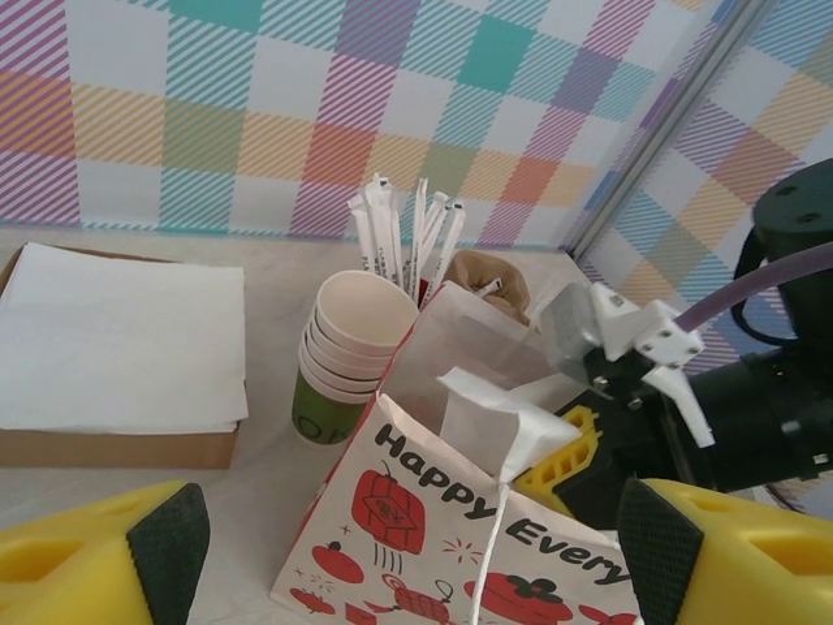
camera to the brown box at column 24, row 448 distance pls
Use centimeters. Reply in plain English.
=> Looking through the camera, the brown box is about 38.2 centimetres away.
How far left or right should I steer the arm to line up with the brown box, in centimeters? Reply in plain English.
=> The horizontal offset in the image from the tool tip to the brown box is 29.1 centimetres to the left.
Looking down from my wrist, is the bag at column 388, row 550 off to my left?
=> yes
Looking through the gripper camera, what's the vertical distance between the gripper's aim line and the bag at column 388, row 550, in centimeters? Reply in plain English.
=> Seen from the wrist camera, the bag at column 388, row 550 sits off the gripper axis vertically, at 17.4 centimetres down.
How far does the hand need to go straight ahead to be even with the bag at column 388, row 550, in centimeters? Reply in plain English.
=> Counting only the direction the gripper points, the bag at column 388, row 550 is ahead of the jaw tips by 13.3 centimetres.
